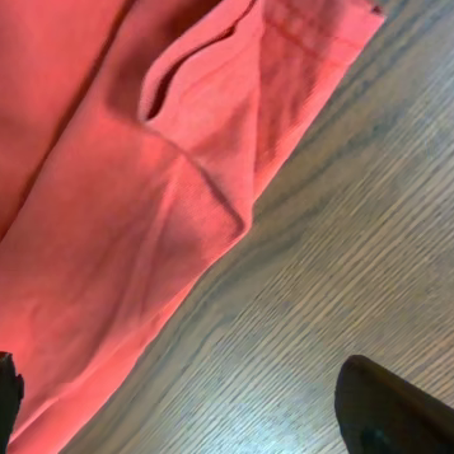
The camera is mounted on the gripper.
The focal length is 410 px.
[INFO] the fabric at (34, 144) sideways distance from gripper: Left: 5.7 cm.
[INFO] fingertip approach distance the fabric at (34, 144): 8.9 cm.
